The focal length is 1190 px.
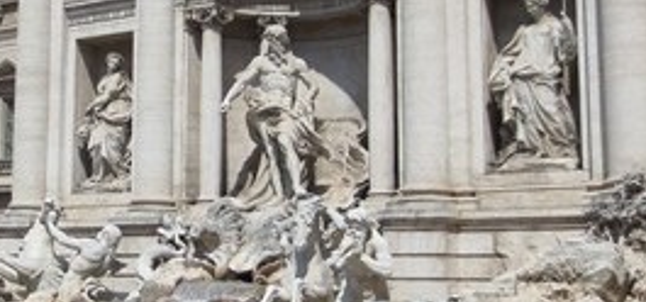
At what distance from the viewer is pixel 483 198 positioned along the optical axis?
769 inches

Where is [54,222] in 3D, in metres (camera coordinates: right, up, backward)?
(-4.76, -1.28, -20.80)

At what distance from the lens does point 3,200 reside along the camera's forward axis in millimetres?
26002

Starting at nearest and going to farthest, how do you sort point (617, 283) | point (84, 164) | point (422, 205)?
point (617, 283) → point (422, 205) → point (84, 164)

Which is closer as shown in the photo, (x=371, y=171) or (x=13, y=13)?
(x=371, y=171)

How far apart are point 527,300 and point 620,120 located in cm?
484

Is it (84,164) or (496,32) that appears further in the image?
(84,164)

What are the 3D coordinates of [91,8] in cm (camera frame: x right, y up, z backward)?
(-483, 298, -2441)

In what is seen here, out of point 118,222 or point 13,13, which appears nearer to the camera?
point 118,222

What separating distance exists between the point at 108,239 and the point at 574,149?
7856 millimetres

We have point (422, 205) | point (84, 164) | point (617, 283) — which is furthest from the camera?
point (84, 164)

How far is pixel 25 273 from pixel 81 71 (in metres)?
5.97

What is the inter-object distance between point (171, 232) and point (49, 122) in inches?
196

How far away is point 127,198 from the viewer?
2335 centimetres

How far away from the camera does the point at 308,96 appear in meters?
22.2

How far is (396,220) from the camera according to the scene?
19.3 meters

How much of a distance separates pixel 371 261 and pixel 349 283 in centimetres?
45

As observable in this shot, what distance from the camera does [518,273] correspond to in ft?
53.6

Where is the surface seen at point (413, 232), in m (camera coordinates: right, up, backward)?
(1.41, -1.29, -19.15)

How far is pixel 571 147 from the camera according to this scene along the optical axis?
19.2 metres

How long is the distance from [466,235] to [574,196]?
1796 millimetres

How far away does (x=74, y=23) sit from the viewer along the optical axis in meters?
24.6

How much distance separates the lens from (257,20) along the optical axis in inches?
930
